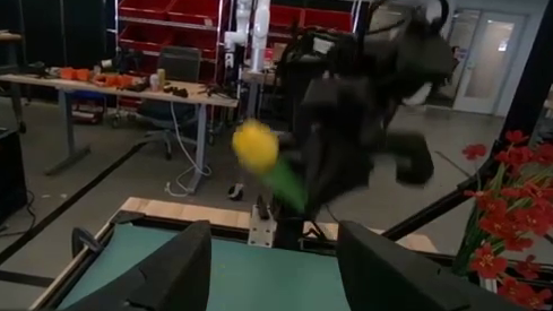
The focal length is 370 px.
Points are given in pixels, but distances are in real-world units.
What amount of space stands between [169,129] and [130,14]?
1631mm

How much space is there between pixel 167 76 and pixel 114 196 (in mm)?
1348

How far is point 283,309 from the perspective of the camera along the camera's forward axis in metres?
0.61

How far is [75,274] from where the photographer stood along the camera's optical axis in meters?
0.60

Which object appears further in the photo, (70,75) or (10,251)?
(70,75)

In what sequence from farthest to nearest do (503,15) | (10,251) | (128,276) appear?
(503,15), (10,251), (128,276)

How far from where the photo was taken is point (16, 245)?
80.22 inches

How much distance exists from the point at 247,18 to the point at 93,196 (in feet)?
5.91

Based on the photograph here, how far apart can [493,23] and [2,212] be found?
610.3 centimetres

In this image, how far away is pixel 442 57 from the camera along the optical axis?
38.6cm

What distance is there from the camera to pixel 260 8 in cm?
265.4

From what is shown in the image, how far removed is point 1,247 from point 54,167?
1.28m

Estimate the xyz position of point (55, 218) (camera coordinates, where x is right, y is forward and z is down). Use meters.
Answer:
(-1.527, 2.383, 0.436)

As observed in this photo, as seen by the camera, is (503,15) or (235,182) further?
(503,15)

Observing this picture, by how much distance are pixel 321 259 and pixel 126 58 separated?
10.559 feet

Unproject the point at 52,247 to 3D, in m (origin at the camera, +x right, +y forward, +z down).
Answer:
(-1.362, 2.081, 0.555)

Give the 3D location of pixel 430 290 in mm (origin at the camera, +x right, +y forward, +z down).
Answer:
(27, 66, 24)

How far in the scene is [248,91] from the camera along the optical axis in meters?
2.98

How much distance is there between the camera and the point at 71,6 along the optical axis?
13.729 ft

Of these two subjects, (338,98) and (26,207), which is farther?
(26,207)

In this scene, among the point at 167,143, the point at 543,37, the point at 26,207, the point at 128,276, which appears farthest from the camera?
the point at 167,143

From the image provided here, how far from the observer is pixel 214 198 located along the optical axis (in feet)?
9.92

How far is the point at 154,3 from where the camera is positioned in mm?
4365
